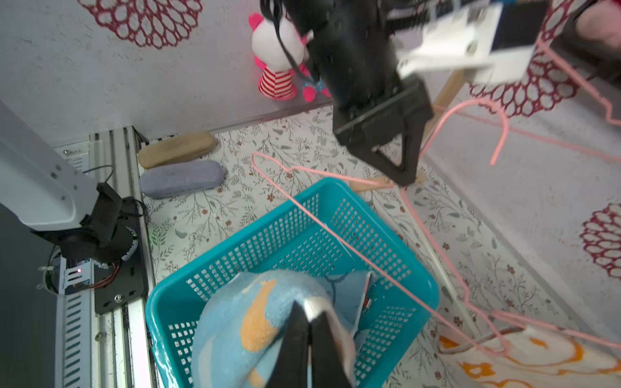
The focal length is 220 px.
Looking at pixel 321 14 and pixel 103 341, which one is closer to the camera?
pixel 321 14

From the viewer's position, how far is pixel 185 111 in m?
0.61

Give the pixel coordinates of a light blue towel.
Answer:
(242, 318)

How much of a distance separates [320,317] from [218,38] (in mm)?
620

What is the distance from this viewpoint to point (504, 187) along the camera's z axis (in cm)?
53.4

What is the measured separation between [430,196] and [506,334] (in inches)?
14.30

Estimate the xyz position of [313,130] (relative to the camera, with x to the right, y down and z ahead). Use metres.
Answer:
(0.017, -0.166, 0.650)

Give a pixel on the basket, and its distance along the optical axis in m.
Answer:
(424,282), 0.346 m

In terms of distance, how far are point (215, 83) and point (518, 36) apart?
24.41 inches

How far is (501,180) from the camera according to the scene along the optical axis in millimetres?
535

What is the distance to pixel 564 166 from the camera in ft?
1.42

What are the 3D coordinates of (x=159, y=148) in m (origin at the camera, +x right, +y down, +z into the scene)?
(-0.339, -0.088, 0.494)

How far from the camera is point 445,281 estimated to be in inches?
17.26

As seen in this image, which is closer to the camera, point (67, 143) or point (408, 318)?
point (408, 318)

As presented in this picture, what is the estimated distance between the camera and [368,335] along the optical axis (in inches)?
13.89

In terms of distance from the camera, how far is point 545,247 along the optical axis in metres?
0.50

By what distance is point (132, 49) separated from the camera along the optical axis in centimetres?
45.7

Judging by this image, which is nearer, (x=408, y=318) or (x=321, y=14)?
(x=321, y=14)

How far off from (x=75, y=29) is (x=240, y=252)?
0.49 metres
